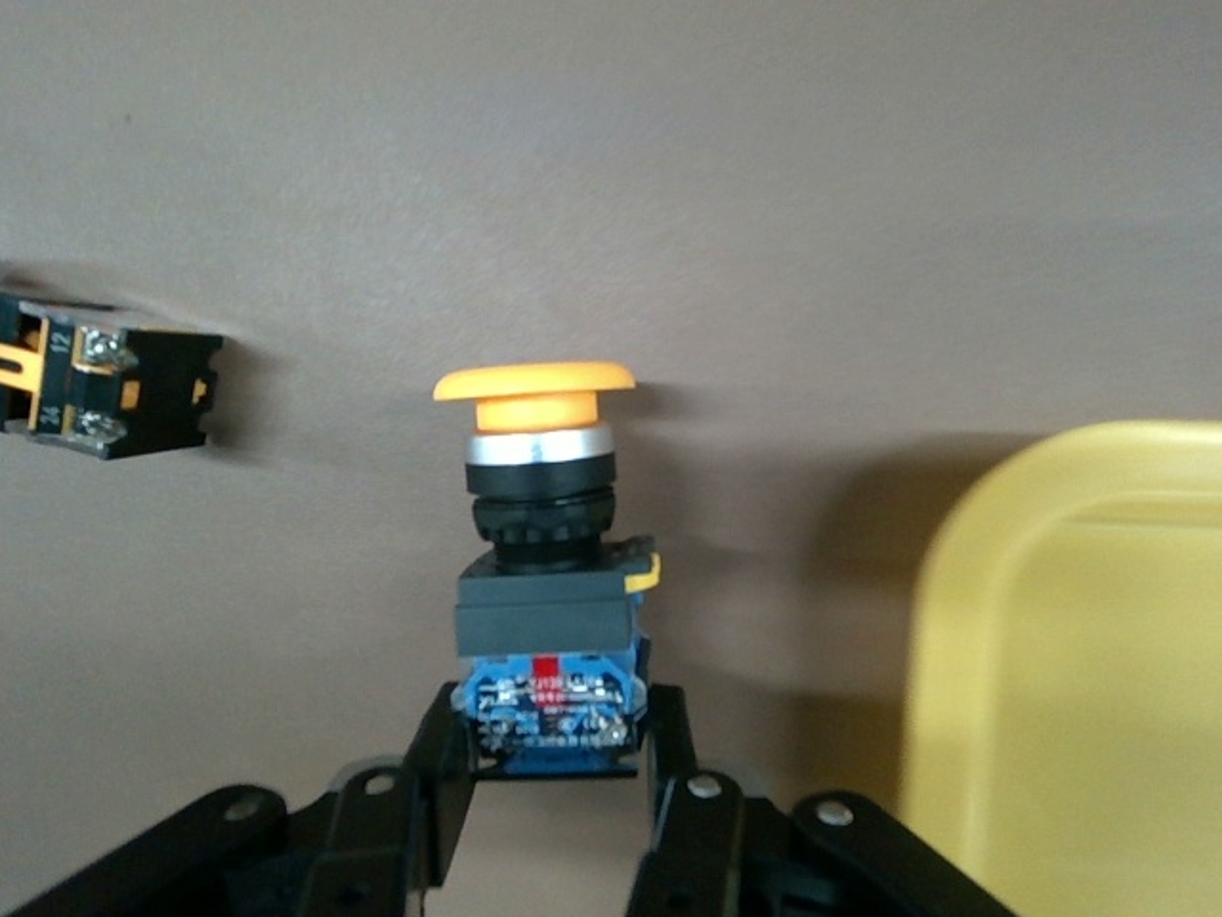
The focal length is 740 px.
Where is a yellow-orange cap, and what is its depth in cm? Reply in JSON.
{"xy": [527, 396], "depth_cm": 13.2}
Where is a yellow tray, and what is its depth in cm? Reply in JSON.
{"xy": [1062, 721], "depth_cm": 16.7}
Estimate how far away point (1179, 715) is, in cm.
16.4
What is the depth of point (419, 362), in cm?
17.9
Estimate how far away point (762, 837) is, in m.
0.111
